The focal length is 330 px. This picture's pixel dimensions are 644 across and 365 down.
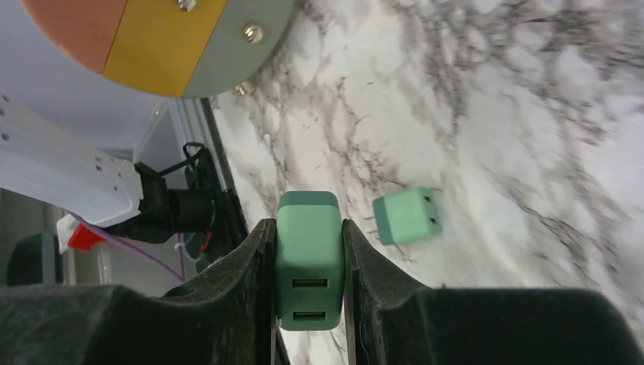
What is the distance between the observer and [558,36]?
0.736ft

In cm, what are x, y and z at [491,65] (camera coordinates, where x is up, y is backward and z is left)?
(9.1, -25.2, -12.9)

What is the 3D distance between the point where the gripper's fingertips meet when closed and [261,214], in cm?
28.6

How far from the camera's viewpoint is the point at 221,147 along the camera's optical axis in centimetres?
50.2

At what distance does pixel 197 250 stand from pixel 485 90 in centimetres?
45.0

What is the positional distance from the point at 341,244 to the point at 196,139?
19.37 inches

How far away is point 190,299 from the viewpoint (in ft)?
0.212

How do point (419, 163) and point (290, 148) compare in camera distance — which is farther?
point (290, 148)

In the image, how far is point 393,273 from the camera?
0.085m

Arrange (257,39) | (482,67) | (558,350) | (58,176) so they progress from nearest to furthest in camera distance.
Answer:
(558,350) < (482,67) < (58,176) < (257,39)

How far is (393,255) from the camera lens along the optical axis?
0.976 ft

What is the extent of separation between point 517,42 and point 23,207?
240.2 centimetres

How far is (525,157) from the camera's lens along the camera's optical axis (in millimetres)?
234

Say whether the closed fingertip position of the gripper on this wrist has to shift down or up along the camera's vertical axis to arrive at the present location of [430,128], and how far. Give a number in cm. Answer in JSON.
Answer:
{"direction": "up", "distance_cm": 6.7}

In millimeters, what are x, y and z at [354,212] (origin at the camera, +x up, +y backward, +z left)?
(-28, -329, -30)

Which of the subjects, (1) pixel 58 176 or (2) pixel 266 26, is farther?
(2) pixel 266 26

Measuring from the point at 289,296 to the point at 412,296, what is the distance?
9.2 centimetres

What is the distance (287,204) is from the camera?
137mm

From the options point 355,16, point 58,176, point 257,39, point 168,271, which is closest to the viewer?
point 58,176

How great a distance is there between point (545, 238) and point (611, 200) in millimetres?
44

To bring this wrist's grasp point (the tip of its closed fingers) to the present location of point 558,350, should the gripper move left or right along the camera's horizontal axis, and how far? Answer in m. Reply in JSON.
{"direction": "right", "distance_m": 0.027}

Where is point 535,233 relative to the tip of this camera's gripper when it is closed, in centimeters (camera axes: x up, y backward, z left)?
(-1.5, -7.8, -15.2)

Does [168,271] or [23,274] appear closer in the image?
[168,271]

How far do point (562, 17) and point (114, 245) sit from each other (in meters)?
0.898

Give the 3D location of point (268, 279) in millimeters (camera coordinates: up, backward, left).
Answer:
(-28, -99, 17)

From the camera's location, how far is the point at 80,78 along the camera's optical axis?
55.1cm

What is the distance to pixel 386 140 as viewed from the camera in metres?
0.309
